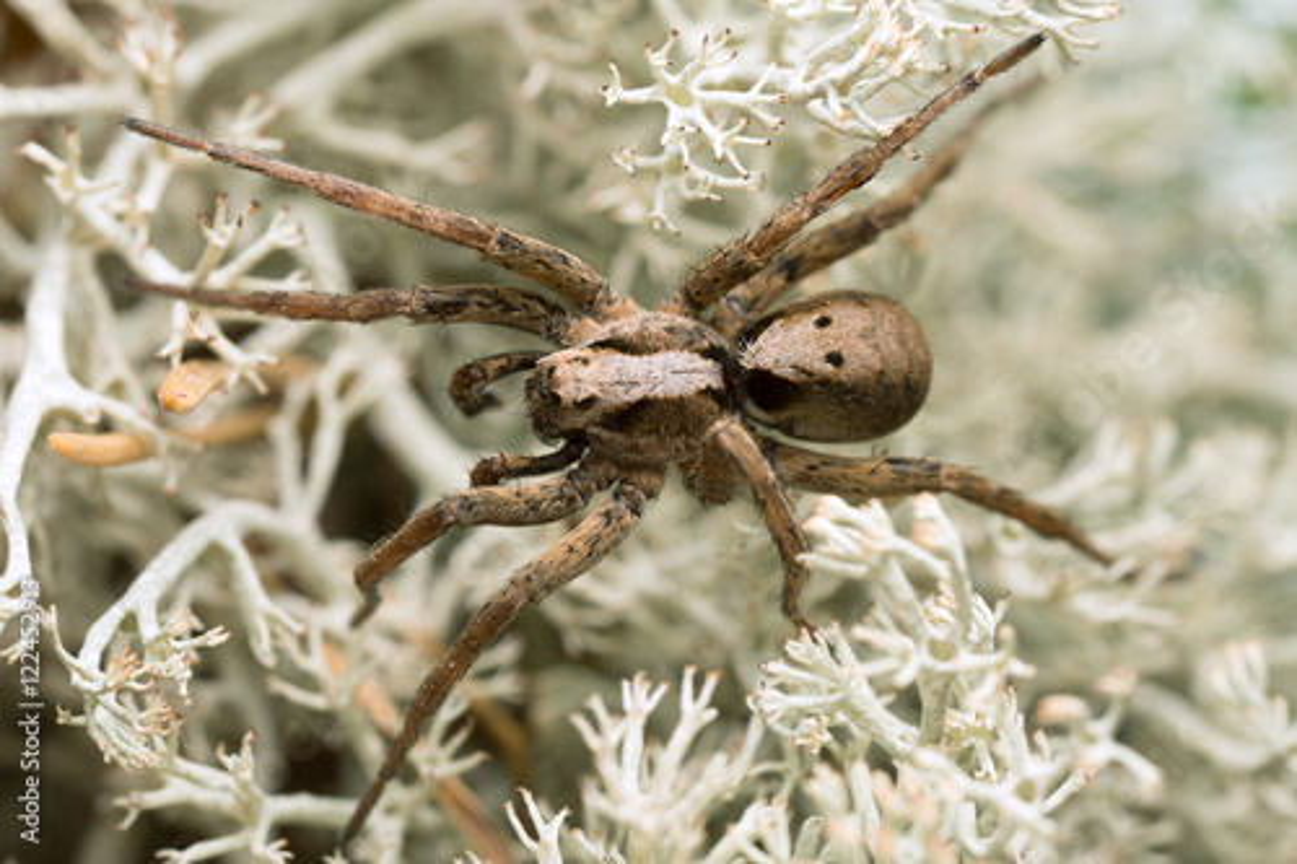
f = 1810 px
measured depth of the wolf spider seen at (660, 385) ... 5.4 centimeters
